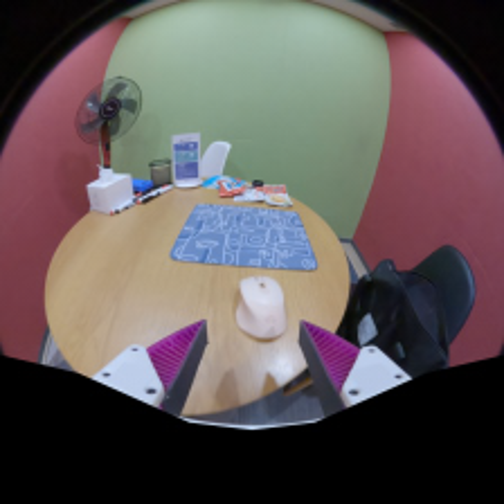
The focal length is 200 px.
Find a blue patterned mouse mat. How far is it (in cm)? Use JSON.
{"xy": [241, 230], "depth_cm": 46.4}
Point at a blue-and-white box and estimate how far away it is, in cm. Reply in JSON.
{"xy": [185, 163], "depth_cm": 61.1}
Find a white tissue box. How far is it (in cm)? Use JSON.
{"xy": [109, 192], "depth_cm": 45.1}
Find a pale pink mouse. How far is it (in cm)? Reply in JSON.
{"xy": [262, 307], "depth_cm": 25.5}
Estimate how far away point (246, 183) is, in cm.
72.7
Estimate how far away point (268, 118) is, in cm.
114.3
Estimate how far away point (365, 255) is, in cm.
158.0
